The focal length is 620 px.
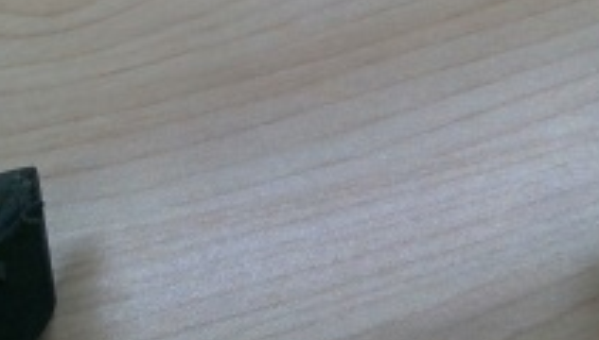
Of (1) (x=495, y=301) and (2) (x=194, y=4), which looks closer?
(1) (x=495, y=301)

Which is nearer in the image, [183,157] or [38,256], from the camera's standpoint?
[38,256]

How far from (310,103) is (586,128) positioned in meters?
0.048

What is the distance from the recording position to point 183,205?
0.102m

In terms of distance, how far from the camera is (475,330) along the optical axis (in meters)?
0.093

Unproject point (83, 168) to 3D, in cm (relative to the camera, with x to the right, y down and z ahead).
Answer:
(-3.7, 0.0, 10.5)

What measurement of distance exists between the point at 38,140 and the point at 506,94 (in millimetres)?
83

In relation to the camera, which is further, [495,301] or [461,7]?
[461,7]

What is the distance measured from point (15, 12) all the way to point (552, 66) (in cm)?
10.2

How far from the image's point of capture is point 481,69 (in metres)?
0.114

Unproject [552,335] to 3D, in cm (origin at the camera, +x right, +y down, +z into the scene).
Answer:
(3.8, 2.5, 9.3)

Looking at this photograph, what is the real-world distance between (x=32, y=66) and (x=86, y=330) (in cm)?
5.1

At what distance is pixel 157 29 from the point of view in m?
0.117

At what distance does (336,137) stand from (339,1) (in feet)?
0.098

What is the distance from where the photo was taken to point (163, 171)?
0.342ft

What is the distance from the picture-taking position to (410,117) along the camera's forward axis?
0.358 ft

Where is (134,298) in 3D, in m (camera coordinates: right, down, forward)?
(-0.026, 0.020, 0.095)

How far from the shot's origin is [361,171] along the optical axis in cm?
10.5

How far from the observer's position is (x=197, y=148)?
0.106 metres

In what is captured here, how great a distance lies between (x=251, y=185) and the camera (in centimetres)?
10.3
